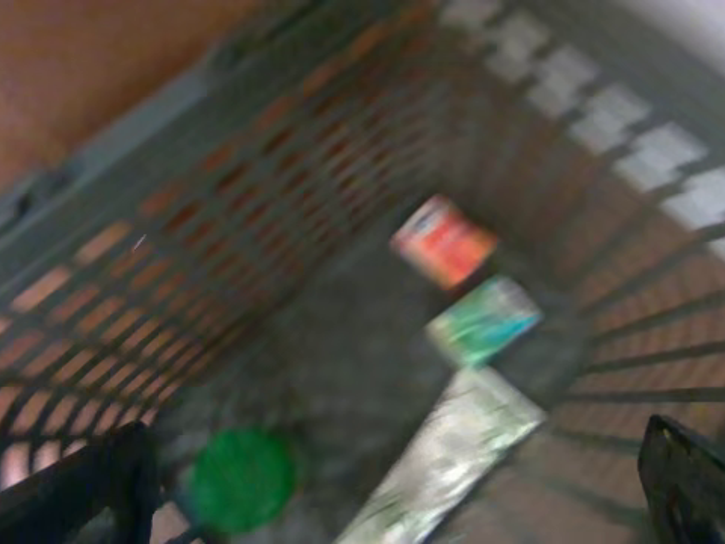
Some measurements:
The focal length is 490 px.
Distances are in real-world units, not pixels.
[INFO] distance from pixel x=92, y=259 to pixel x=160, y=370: 13.9 cm
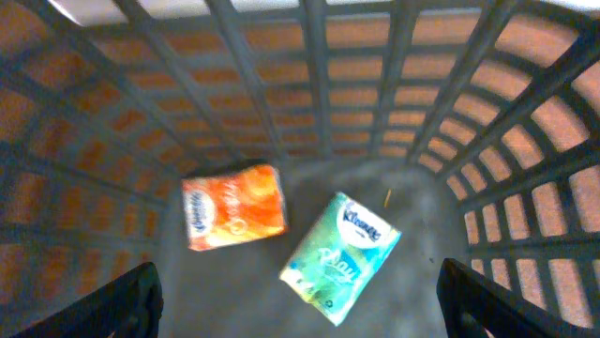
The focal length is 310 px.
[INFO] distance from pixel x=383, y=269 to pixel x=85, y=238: 19.8 cm
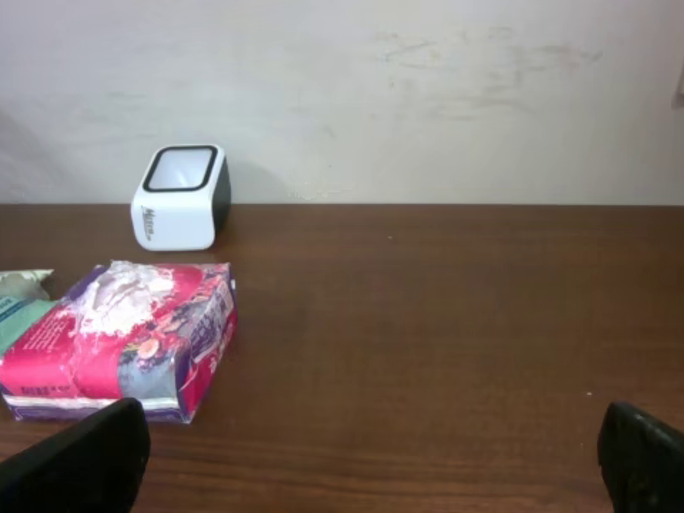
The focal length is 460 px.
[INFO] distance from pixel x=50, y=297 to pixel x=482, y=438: 41.6 cm
